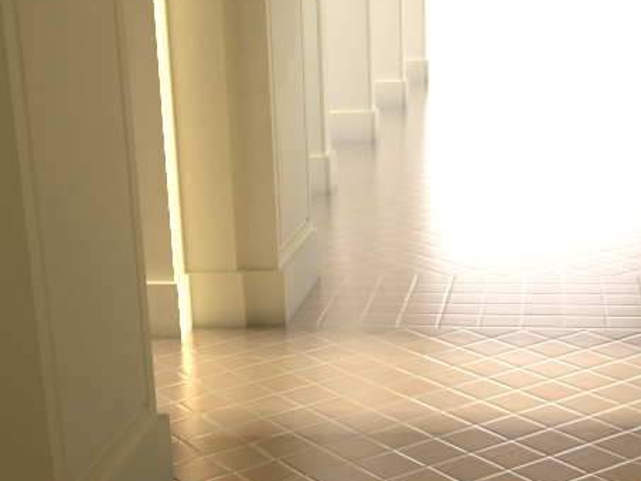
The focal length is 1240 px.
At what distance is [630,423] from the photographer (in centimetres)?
731

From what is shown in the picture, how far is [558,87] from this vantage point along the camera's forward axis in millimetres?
23469

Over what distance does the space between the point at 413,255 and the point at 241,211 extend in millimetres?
2561

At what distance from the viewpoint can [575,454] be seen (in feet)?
22.6

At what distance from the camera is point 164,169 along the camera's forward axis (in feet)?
29.6

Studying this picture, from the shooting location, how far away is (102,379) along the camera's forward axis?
5671 millimetres

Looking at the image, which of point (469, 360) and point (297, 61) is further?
point (297, 61)

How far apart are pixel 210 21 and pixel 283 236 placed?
173 centimetres

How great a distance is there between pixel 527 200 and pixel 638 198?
114cm

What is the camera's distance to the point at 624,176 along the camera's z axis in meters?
14.7

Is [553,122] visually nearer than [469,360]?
No

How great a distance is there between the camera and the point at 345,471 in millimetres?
6740

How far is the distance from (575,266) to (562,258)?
318 millimetres

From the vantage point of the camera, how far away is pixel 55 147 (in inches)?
203

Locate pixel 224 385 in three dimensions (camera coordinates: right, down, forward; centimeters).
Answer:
(-64, 97, 818)

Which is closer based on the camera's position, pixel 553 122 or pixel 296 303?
pixel 296 303

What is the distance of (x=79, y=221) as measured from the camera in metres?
5.42

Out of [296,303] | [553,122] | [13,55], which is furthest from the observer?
[553,122]

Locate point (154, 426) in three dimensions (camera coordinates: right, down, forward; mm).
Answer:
(-859, 967, 6350)

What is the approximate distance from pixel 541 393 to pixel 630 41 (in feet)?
83.0

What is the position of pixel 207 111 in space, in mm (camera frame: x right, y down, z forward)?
(-834, -941, 9164)

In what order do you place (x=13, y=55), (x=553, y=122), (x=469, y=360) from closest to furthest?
(x=13, y=55)
(x=469, y=360)
(x=553, y=122)

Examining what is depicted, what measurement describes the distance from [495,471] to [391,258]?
486cm
